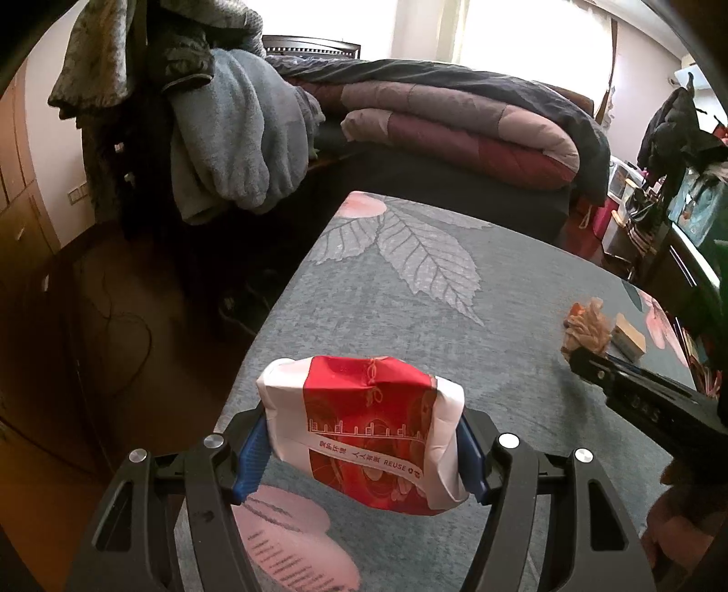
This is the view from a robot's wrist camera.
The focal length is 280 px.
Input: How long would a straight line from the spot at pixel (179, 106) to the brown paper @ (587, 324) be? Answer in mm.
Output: Somewhere around 573 millimeters.
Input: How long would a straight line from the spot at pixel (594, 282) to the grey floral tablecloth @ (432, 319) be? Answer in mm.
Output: Somewhere around 274 millimeters.
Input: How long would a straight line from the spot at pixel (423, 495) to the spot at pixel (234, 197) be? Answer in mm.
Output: Somewhere around 466 millimeters.
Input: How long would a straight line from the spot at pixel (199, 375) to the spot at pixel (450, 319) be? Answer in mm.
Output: Somewhere around 734 millimeters.
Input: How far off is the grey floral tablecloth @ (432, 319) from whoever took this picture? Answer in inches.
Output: Looks like 8.0 inches.
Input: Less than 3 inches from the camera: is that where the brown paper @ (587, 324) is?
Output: no
